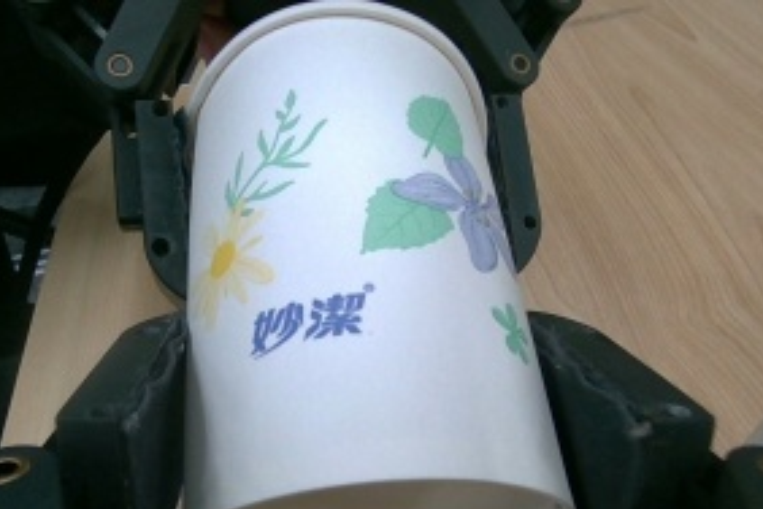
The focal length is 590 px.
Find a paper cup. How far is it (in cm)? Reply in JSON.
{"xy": [377, 483], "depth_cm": 6.4}
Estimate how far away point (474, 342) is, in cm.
7.5
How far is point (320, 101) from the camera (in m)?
0.089
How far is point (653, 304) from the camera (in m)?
0.242
